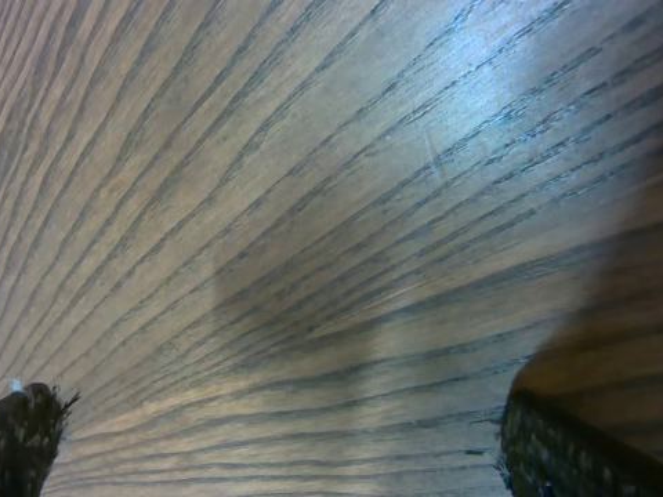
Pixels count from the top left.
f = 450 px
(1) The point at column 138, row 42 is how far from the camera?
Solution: 0.116 m
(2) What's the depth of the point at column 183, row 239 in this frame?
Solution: 0.132 m
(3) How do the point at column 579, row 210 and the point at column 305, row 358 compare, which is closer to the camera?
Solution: the point at column 579, row 210
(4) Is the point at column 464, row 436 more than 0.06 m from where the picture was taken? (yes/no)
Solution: yes
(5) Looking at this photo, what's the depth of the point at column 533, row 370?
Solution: 0.096 m
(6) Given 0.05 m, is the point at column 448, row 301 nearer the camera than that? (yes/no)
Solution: no
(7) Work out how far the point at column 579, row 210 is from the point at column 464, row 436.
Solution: 0.059 m
